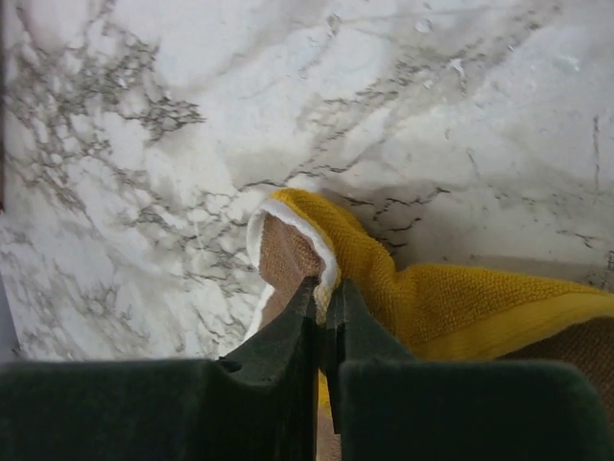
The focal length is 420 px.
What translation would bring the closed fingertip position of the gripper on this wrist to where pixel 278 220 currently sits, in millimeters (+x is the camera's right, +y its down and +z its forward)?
(-18, -23, 8)

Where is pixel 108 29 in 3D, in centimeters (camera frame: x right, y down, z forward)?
(-13.1, -13.4, 29.0)

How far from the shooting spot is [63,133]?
0.382 m

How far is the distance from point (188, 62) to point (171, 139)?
0.168 ft

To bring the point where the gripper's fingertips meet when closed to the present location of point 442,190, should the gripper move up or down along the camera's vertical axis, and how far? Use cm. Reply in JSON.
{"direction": "up", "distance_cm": 3.5}

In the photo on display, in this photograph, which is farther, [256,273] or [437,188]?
[256,273]

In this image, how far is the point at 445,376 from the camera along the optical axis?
3.2cm

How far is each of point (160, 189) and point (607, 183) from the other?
0.260m

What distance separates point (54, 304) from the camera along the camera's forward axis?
0.528m

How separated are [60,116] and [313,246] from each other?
33.3 centimetres

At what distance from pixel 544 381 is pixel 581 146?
0.116 metres

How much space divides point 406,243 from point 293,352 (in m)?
0.101

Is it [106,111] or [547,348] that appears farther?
[106,111]

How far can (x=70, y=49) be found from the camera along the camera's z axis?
13.23 inches

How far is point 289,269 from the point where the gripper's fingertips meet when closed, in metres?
0.019

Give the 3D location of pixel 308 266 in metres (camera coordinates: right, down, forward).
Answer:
(0.001, 0.013, 0.149)

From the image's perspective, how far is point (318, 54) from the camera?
0.179 meters

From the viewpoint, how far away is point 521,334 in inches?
4.81

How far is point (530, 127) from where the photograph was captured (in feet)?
0.420

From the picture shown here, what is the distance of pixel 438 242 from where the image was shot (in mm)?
160

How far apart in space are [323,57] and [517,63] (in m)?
0.081

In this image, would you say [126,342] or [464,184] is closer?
[464,184]

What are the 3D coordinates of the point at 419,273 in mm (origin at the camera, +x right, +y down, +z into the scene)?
(43, 16, 155)

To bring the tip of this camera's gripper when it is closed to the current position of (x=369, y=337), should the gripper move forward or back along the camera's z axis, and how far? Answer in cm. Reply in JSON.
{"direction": "back", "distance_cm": 6.1}

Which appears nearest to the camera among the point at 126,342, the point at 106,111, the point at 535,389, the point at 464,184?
the point at 535,389

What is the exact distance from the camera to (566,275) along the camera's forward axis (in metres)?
0.130

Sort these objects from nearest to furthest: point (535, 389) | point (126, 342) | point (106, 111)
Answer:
point (535, 389) → point (106, 111) → point (126, 342)
